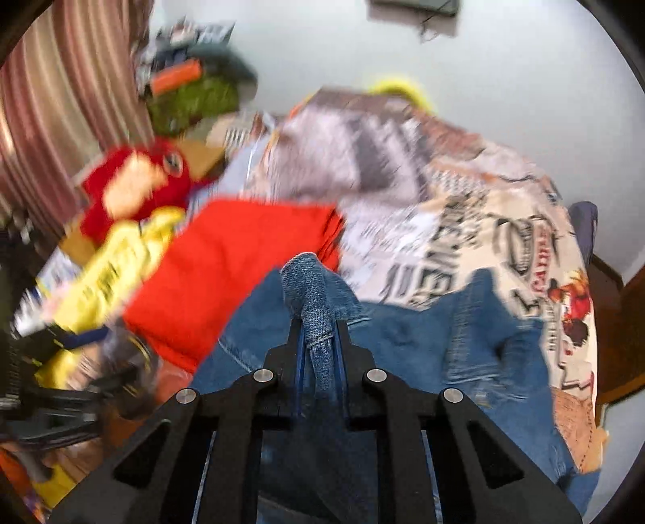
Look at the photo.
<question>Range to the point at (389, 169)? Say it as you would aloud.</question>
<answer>forty centimetres</answer>
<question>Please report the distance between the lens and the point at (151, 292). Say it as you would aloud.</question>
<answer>twenty-six centimetres</answer>
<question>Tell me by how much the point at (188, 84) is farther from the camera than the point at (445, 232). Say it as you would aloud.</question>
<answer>fifty-eight centimetres</answer>
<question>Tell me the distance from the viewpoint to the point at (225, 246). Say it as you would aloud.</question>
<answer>thirty-one centimetres</answer>
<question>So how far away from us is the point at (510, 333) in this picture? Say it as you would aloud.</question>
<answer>seventeen centimetres</answer>
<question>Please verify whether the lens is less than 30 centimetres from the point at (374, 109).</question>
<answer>nope</answer>
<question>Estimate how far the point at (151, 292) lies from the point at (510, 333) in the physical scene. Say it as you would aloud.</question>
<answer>thirty-nine centimetres</answer>
